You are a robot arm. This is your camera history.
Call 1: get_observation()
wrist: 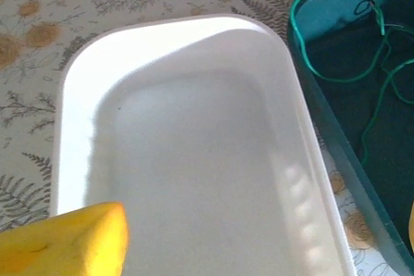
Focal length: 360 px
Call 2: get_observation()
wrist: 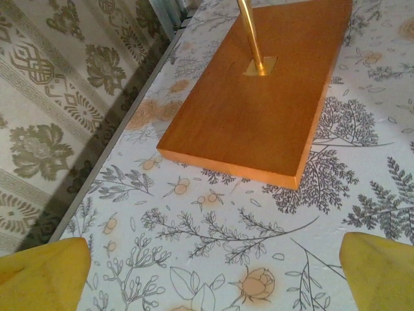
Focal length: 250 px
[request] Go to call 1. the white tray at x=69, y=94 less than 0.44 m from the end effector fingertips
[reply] Yep
